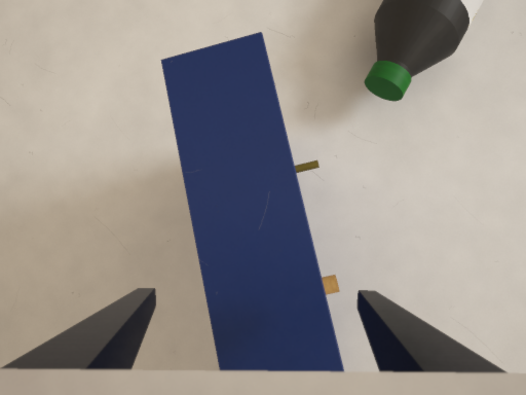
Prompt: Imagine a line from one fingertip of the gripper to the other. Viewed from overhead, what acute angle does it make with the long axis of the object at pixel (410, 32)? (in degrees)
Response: 61

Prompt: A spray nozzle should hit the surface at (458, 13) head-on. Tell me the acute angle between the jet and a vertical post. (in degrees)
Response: 40

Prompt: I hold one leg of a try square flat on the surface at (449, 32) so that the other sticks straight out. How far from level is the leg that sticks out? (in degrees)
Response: 37

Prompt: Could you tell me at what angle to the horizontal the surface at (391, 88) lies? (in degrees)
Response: 89

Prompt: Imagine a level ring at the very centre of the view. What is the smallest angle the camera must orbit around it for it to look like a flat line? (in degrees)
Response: 79

